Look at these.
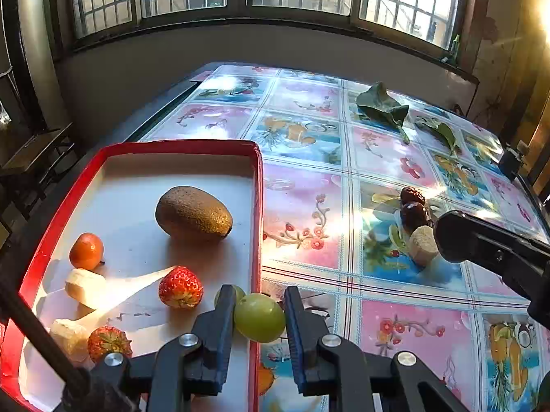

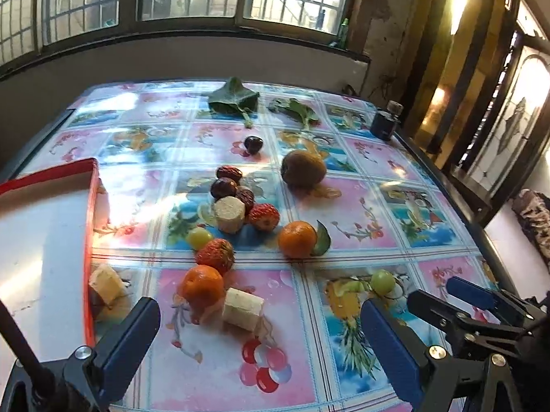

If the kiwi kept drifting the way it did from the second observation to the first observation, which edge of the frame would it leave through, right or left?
Left.
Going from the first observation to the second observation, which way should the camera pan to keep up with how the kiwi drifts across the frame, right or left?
Right.
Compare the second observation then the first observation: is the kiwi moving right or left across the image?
Left.
